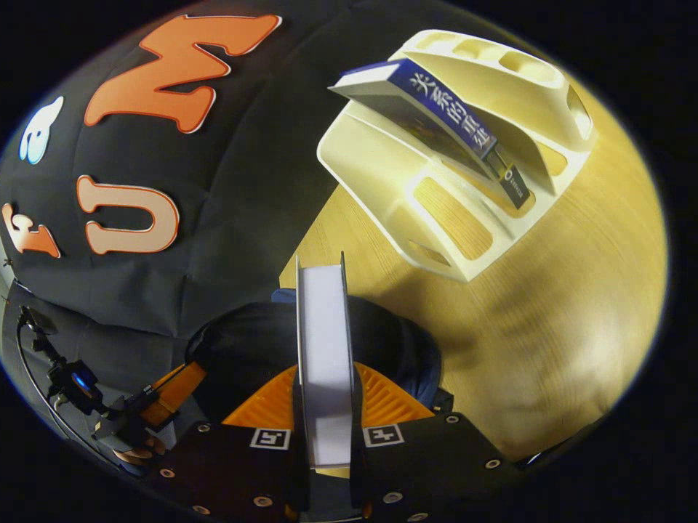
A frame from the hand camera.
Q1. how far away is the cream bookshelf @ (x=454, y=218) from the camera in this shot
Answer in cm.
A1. 30.6

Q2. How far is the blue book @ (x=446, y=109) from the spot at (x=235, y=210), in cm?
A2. 54.3

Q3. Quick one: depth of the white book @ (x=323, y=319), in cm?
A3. 13.0

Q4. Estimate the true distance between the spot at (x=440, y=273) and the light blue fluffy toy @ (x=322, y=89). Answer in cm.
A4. Not in this picture

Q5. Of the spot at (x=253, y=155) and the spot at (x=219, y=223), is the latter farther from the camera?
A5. Yes

